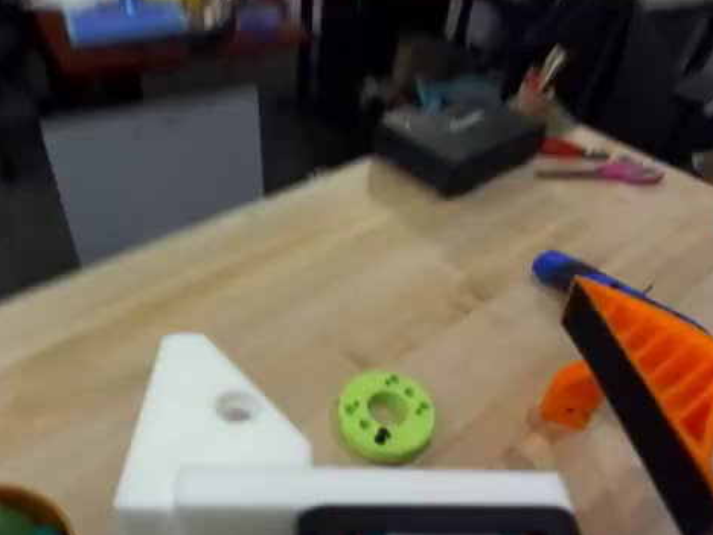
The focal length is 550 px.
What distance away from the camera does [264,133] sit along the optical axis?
2.462m

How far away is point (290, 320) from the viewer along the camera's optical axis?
59.9 centimetres

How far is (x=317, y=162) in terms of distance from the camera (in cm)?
232.7

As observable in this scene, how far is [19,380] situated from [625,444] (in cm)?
56.8

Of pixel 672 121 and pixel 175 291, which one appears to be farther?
pixel 672 121

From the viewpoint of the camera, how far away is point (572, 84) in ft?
5.606

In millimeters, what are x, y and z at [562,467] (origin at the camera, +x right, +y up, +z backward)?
(180, -175, -501)

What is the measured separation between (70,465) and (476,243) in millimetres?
530

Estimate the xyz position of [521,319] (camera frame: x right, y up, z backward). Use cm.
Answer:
(18.4, -5.8, -64.1)

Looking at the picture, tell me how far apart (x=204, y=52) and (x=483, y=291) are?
1.094 metres

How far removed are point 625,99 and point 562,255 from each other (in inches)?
50.74

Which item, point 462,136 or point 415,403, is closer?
point 415,403

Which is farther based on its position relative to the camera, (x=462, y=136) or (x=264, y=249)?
(x=462, y=136)

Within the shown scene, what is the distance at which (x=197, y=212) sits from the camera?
1.749 m

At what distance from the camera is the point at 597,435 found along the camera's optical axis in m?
0.532

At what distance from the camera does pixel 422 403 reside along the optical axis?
0.512m

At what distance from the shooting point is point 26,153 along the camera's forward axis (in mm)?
2328

